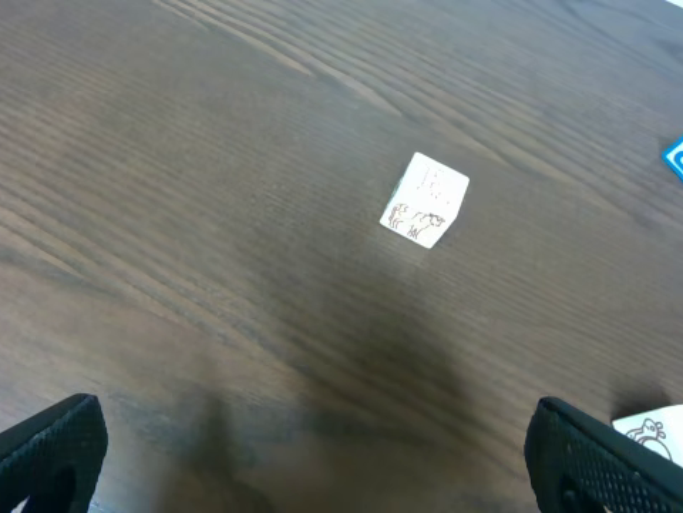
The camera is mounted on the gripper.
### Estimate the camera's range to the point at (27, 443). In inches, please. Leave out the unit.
2.7

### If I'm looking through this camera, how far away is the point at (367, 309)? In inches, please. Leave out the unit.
8.5

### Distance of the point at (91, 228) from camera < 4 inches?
no

